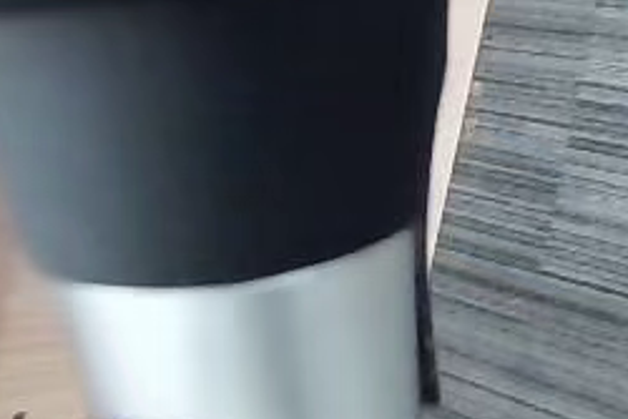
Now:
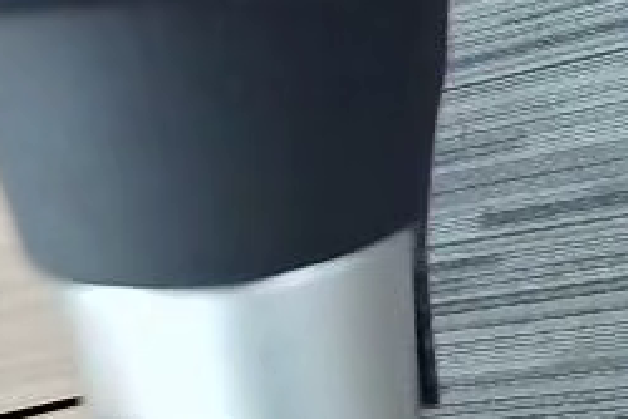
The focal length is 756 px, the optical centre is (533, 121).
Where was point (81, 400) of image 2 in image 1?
hidden
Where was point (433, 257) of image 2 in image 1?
[613, 98]
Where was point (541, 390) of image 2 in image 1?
out of view
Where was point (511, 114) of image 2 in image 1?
out of view
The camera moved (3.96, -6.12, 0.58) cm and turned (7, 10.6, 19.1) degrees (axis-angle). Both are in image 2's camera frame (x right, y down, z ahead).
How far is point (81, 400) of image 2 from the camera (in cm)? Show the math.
Same point in image 1: hidden, so can't triangulate
Depth by eye ≈ 49.6 cm
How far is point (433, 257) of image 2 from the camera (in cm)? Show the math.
Same point in image 1: (613, 98)
Lens distortion: small
Without the rotation = (613, 98) rotated by (-7, -10.6, -19.1) degrees = (479, 187)
Shift in y = 187 − 257 = -70 px
Pixels from centre = 187 − 121 = 66 px
Depth = (focal length × move down − pixels from centre × move ahead) / shift = (756 × (-6.12) − 66 × 0.58) / (-70) = (-4626.72 − 38.28) / (-70) = -4665 / (-70) = 66.6 cm
